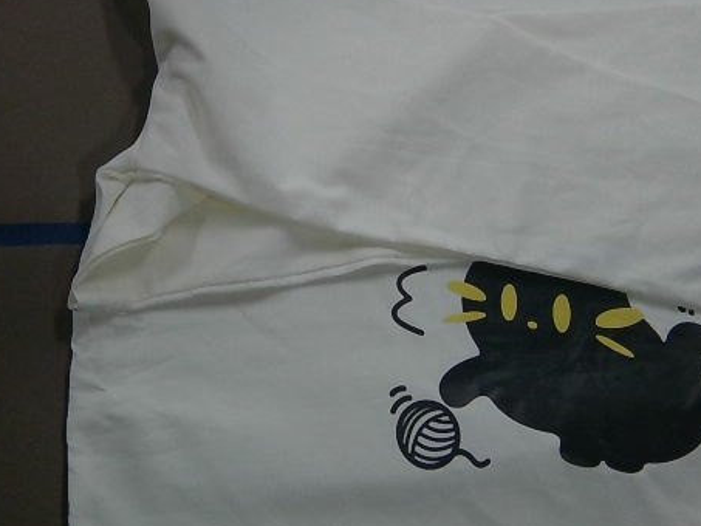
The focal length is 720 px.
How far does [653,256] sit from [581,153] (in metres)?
0.068

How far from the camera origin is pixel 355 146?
1.204 ft

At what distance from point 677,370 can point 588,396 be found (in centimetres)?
5.7

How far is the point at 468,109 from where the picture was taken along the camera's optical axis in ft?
1.289

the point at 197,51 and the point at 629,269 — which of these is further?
the point at 629,269

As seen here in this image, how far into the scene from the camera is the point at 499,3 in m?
0.419

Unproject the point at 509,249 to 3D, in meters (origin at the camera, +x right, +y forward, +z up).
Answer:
(0.082, 0.380, 0.007)

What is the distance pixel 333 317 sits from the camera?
0.346 meters

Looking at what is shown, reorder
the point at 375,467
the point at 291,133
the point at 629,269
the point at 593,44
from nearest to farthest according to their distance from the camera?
the point at 375,467, the point at 291,133, the point at 629,269, the point at 593,44

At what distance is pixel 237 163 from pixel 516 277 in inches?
6.13

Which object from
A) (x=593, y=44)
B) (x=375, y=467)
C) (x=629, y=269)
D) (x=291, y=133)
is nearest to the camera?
(x=375, y=467)

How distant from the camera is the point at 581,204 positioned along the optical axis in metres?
0.400

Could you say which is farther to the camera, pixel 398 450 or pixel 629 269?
pixel 629 269

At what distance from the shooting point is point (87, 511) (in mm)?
297

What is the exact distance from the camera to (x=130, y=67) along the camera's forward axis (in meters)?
0.344

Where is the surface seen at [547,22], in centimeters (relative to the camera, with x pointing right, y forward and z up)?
(11.5, 42.5, 14.1)

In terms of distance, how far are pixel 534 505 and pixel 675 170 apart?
0.679 feet

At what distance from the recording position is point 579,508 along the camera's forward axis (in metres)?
0.362

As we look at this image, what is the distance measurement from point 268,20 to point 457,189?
0.132m

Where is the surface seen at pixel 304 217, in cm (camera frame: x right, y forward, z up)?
(-2.3, 34.9, 2.2)

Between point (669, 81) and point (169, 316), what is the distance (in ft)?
1.069

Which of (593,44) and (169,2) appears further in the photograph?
(593,44)

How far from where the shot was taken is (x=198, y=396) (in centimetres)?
32.0
